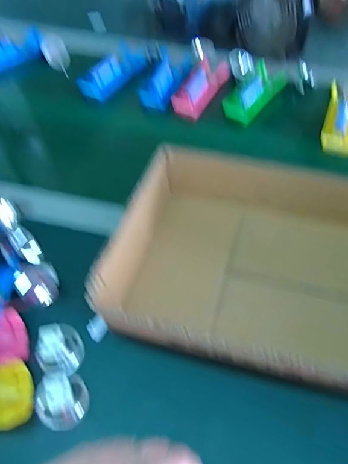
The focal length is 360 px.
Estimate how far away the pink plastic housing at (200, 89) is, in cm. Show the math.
Edges: (224, 59), (180, 117)
Actual size ~ 13.4 cm
Size in the image = sqrt((224 - 180)**2 + (117 - 59)**2) = 73 px
Depth = focal length * actual size / size in the image = 360 * 13.4 / 73 = 66.1 cm
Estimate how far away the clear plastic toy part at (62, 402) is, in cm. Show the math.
Edges: (61, 374), (61, 431)
Actual size ~ 5.3 cm
Size in the image = 431 - 374 = 57 px
Depth = focal length * actual size / size in the image = 360 * 5.3 / 57 = 33.5 cm
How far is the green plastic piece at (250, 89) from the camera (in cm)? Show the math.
Edges: (281, 72), (237, 122)
Actual size ~ 12.0 cm
Size in the image = sqrt((281 - 237)**2 + (122 - 72)**2) = 67 px
Depth = focal length * actual size / size in the image = 360 * 12.0 / 67 = 64.5 cm
